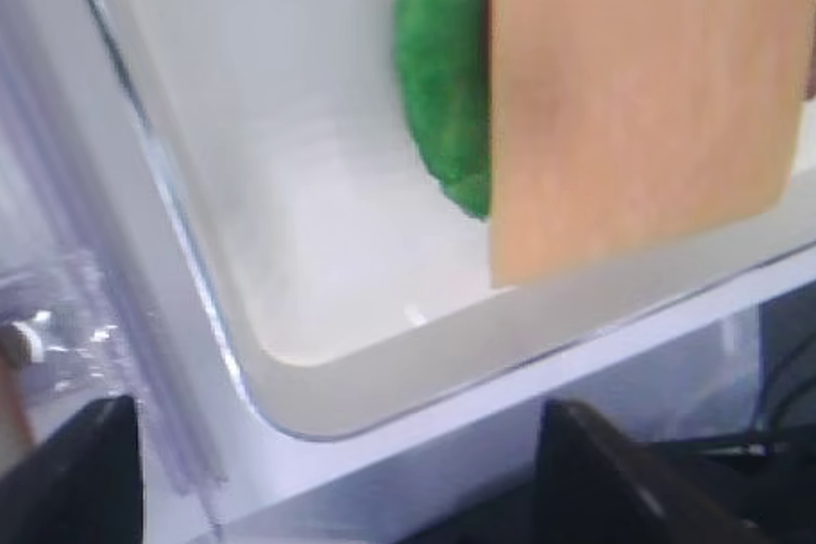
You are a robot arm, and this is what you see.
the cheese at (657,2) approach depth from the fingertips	9.1 centimeters
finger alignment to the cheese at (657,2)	6.9 centimeters right / 4.7 centimeters up
